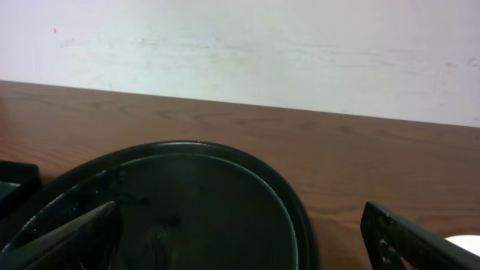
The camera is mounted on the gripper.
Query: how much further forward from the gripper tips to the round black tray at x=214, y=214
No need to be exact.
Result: 0.17 metres
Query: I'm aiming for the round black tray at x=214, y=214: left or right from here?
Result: left
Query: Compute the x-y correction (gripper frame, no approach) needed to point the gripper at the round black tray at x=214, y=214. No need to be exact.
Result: left: 0.03 metres and down: 0.15 metres
